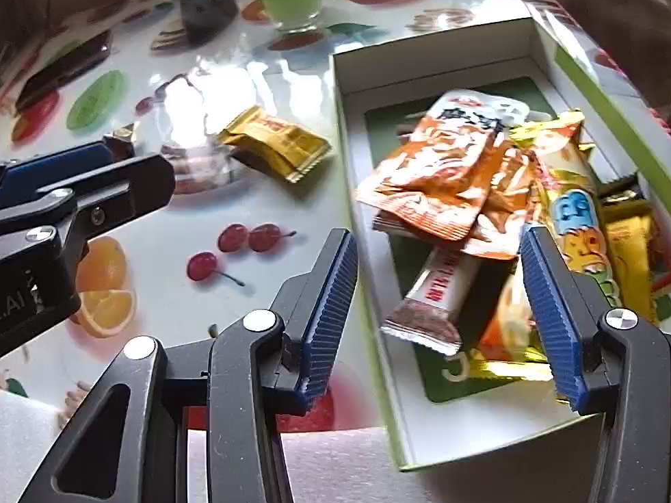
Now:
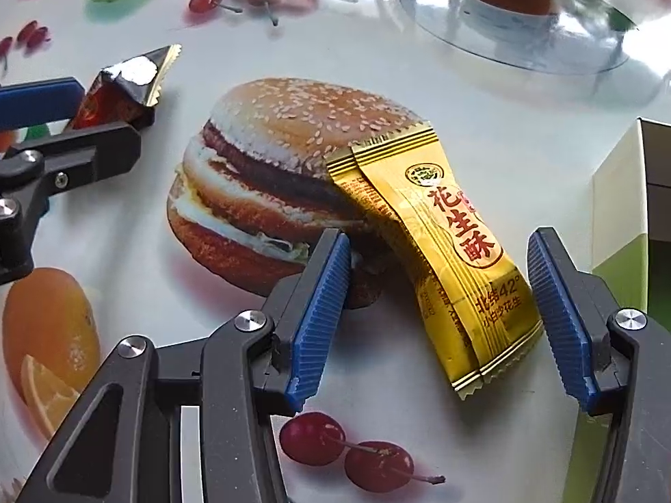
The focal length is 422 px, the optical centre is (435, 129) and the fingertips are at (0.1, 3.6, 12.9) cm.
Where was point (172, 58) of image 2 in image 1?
[137, 126]
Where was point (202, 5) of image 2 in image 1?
[143, 106]
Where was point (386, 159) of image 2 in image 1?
[242, 121]
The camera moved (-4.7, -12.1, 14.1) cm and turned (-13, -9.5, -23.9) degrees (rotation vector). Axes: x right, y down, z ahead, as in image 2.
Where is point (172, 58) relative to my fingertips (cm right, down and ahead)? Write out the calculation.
Same point in image 1: (137, 126)
Lens distortion: too large to triangulate
Estimated depth ~ 14.7 cm
Right of the camera ~ -10.8 cm
Down from the camera ~ -2.9 cm
Offset = (right, down, depth) - fingertips = (-10.8, -2.9, 14.7) - (0.1, 3.6, 12.9) = (-10.9, -6.5, 1.8) cm
Would the fingertips close on that exact spot? no
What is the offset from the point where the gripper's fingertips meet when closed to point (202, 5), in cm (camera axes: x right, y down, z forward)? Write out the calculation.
Same point in image 1: (143, 106)
Lens distortion: too large to triangulate
Estimated depth ~ 18.0 cm
Right of the camera ~ -11.6 cm
Down from the camera ~ -6.1 cm
Offset = (right, down, depth) - fingertips = (-11.6, -6.1, 18.0) - (0.1, 3.6, 12.9) = (-11.7, -9.7, 5.1) cm
Would the fingertips close on that exact spot? no
